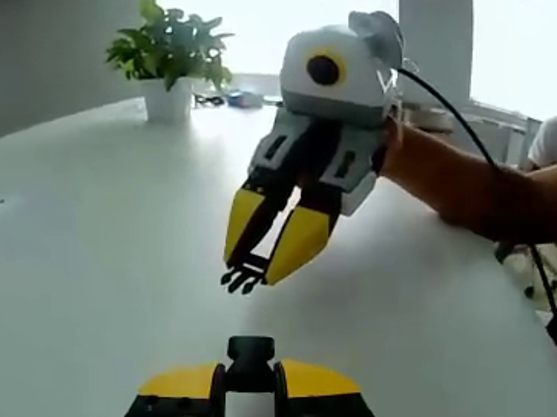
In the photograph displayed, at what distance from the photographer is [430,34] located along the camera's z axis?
190.0 centimetres

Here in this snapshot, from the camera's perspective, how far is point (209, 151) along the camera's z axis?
566 millimetres

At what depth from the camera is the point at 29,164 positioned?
470 millimetres

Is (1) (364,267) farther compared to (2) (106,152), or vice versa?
(2) (106,152)

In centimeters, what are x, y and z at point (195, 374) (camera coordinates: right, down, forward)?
(-2.7, 5.6, 9.7)

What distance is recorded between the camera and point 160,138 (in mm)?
656

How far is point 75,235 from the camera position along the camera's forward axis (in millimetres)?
271

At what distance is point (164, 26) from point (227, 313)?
33.09 inches

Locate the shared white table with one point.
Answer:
(11,287)

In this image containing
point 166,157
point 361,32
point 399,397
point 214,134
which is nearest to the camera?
point 399,397

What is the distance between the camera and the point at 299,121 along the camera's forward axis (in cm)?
23.6

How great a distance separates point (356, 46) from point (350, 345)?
7.39 inches

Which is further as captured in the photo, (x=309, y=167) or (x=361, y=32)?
(x=309, y=167)

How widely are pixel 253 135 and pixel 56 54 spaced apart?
7.923 feet

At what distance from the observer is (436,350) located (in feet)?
0.586

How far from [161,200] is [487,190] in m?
0.373

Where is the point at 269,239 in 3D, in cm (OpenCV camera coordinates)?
(-0.8, 2.9, 29.5)

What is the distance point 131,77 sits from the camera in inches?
32.50
